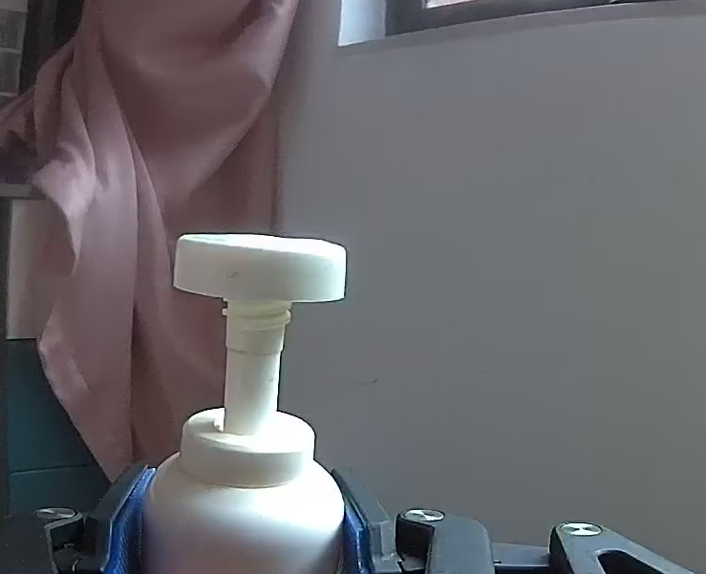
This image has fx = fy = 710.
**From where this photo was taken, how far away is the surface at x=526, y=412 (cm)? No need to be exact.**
92 centimetres from the camera.

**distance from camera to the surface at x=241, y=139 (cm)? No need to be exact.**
The camera is 136 centimetres from the surface at x=241, y=139.

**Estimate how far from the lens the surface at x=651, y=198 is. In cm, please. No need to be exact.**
77 centimetres or so.

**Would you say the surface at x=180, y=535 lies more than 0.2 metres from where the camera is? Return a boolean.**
False

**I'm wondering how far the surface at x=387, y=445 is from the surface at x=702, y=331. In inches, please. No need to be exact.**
Approximately 22 inches.

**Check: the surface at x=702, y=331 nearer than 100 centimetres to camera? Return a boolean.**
True

